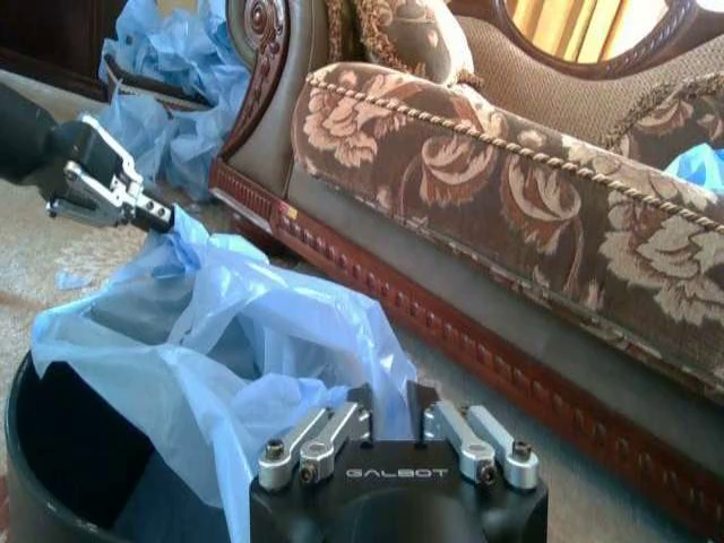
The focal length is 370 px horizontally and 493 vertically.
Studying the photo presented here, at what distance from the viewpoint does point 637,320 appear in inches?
22.43

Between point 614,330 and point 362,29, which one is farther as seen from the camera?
point 362,29

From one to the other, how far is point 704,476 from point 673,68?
1.148 meters

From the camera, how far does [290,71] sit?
88.7cm

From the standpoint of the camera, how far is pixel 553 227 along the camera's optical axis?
2.016 feet

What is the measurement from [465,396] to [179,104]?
1.220 meters

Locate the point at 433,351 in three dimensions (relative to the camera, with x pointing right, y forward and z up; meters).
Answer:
(0.180, 0.969, -0.142)

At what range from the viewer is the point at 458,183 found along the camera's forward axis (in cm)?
67.6

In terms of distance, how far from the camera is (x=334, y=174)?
2.588 ft

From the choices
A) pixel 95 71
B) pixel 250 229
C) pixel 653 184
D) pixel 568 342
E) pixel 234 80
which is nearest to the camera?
pixel 653 184

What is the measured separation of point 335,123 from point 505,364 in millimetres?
512

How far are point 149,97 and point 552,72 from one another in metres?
1.414

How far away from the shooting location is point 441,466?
12.9 centimetres

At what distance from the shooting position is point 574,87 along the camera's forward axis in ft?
4.505

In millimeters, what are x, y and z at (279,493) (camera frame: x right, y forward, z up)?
(-28, 119, -52)

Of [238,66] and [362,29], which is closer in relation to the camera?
[362,29]

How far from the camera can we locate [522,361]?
2.428ft
